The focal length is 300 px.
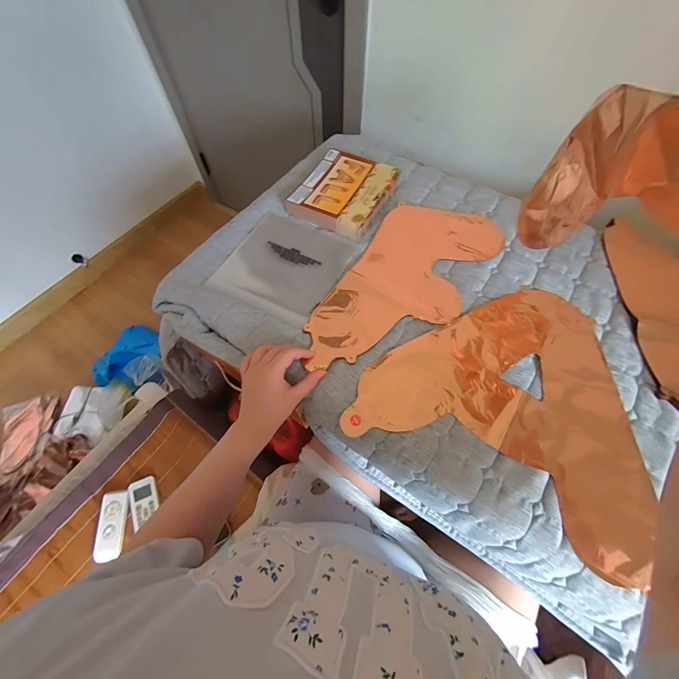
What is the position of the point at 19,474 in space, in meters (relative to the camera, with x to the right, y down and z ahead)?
(-1.015, 0.427, 0.942)

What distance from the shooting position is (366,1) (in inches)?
26.64

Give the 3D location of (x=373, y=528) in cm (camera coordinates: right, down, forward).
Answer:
(6.4, 35.6, 55.9)

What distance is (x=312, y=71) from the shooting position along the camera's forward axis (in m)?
0.87

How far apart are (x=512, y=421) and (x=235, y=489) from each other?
0.39m

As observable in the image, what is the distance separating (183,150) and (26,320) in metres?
1.19

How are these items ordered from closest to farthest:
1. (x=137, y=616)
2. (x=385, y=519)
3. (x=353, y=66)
1. (x=137, y=616)
2. (x=385, y=519)
3. (x=353, y=66)

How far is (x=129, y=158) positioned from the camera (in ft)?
4.83

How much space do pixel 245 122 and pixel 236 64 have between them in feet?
0.67

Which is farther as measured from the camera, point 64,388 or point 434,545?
point 64,388

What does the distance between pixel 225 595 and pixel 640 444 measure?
0.53 meters

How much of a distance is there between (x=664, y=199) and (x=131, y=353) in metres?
1.44

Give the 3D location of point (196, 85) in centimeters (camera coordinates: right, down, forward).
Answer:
(-62.4, -110.8, 129.4)

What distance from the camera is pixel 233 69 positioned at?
1.30 metres

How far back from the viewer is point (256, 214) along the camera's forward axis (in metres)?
0.60

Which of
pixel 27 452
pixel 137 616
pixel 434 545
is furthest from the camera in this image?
pixel 27 452

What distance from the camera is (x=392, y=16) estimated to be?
68.2cm

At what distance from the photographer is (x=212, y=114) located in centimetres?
136.6

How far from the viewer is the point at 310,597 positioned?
0.773 ft

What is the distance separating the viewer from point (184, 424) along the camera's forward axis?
2.331 ft

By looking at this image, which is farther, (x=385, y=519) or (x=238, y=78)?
(x=238, y=78)

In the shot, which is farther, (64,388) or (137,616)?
(64,388)

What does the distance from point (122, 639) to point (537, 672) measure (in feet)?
2.31
